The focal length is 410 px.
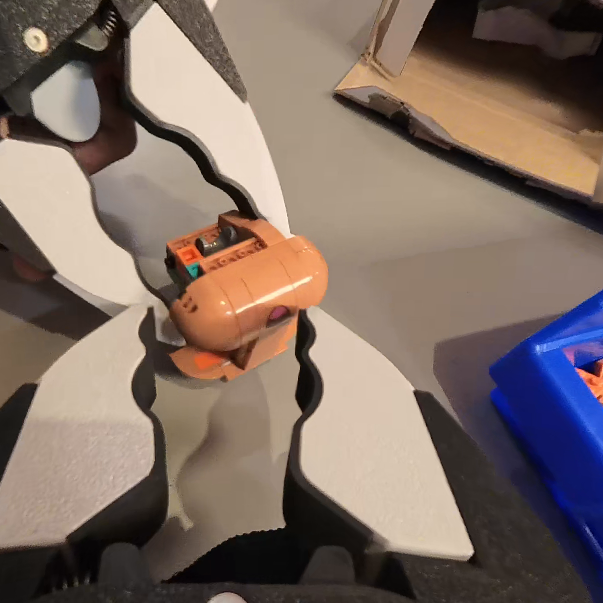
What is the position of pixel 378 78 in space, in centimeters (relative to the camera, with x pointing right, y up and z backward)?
(5.7, 18.0, -37.2)

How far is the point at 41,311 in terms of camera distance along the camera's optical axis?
175mm

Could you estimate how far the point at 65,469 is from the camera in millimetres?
63

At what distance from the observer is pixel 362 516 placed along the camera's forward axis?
2.59 inches

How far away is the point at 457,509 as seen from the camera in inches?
2.79

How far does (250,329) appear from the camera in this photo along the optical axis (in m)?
0.14

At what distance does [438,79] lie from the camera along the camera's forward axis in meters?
0.40

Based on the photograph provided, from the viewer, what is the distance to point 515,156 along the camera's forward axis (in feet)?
1.16

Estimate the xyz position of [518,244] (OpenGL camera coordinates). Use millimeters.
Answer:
(137, 34, -303)

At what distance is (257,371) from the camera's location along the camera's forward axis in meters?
0.19

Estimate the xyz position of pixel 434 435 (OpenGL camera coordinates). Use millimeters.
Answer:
(26, -28, -86)

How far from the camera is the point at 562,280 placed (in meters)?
0.29
